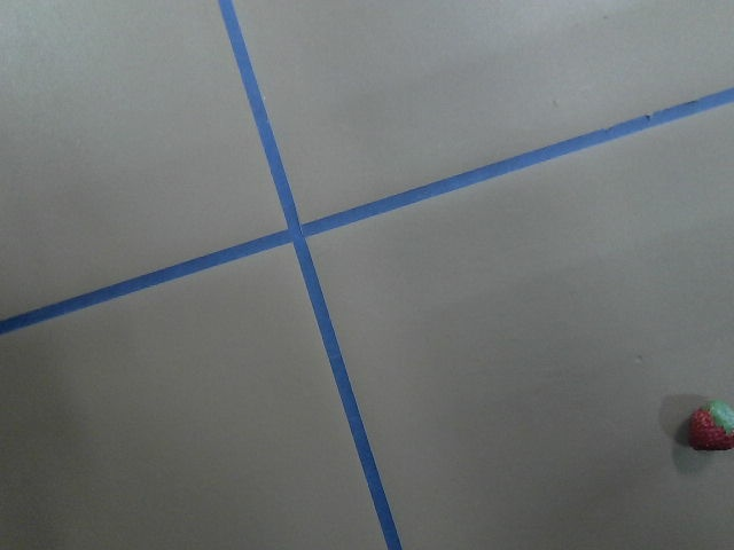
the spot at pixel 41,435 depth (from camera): 0.385 metres
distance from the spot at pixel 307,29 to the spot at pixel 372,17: 0.047 metres
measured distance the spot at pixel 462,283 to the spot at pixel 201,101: 0.230 metres
